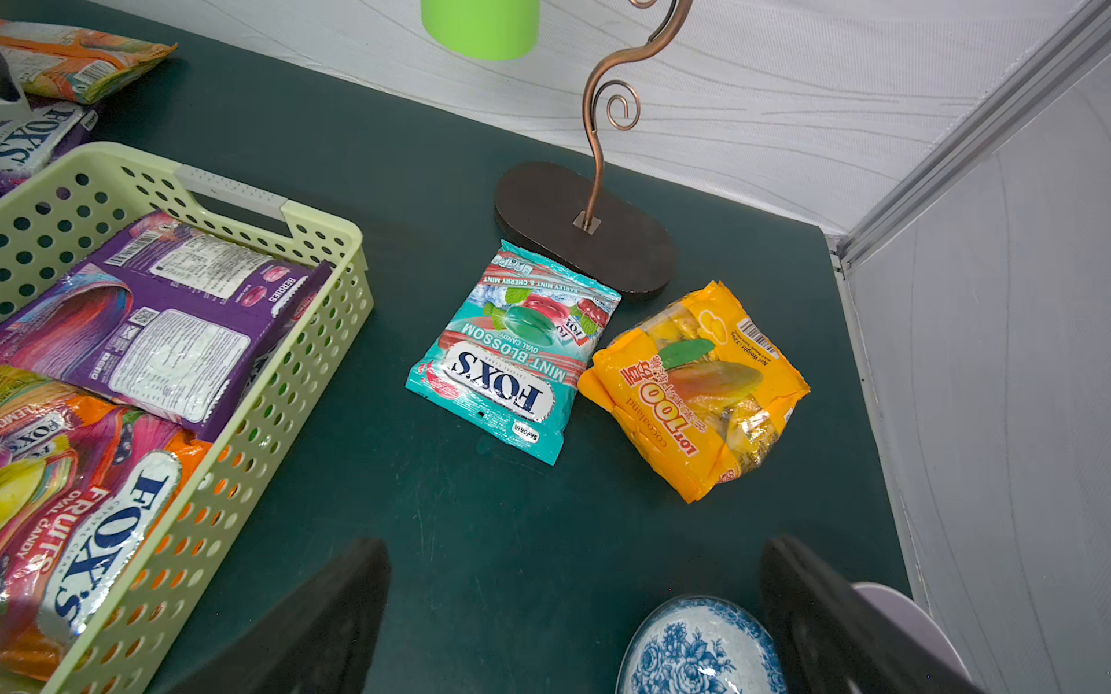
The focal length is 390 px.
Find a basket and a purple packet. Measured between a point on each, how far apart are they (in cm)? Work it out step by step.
Basket: pixel (198, 528), depth ≈ 22.0 cm
Purple packet: pixel (164, 321), depth ≈ 26.5 cm
Gap across the image ≈ 12.9 cm
Depth gap = 26.5 − 22.0 = 4.5 cm
Straight-line distance = √(gap across the image² + depth gap²) = √(12.9² + 4.5²) = 13.7 cm
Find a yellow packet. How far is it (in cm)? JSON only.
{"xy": [696, 384], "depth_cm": 33.8}
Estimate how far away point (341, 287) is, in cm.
29.2
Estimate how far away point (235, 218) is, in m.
0.317
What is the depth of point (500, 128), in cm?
52.7
